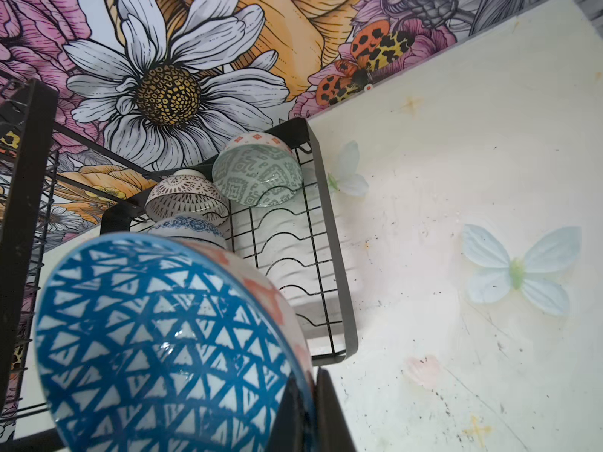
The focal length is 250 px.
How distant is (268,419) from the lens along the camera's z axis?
0.12 metres

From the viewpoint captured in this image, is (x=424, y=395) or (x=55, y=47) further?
(x=55, y=47)

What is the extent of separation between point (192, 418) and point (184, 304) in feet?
0.17

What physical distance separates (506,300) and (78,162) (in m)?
0.65

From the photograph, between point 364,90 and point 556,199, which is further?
point 364,90

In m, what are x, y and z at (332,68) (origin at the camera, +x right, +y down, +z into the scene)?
(0.045, -0.212, 0.377)

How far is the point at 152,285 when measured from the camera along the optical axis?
117 mm

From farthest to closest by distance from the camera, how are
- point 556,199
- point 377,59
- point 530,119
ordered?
point 377,59
point 530,119
point 556,199

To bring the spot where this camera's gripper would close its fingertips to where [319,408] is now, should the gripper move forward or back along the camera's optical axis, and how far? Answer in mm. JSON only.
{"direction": "back", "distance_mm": 25}

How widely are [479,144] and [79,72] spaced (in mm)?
491

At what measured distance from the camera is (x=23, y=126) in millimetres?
224

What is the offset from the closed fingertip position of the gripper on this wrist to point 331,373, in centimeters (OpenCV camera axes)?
(3.6, 11.6, 21.3)

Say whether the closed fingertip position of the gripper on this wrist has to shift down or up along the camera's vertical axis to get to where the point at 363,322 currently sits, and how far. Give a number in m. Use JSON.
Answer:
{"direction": "down", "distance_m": 0.058}

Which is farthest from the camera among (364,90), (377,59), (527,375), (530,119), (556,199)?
(364,90)

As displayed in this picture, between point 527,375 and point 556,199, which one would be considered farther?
point 556,199

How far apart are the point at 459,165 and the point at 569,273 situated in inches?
5.89

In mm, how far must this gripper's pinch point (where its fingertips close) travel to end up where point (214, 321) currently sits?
60

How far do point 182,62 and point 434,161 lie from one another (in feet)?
1.11

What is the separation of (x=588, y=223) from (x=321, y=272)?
28.0cm

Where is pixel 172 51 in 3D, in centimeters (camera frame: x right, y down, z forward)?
(-15.4, -19.5, 31.9)

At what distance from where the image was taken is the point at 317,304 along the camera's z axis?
1.027 feet

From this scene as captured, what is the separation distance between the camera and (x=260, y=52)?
33.9cm

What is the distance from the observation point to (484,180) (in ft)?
0.97

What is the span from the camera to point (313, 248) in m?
0.33

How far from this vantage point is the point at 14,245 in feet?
0.63

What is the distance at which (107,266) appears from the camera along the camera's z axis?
0.335 feet

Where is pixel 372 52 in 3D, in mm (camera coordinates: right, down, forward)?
(100, -227, 367)
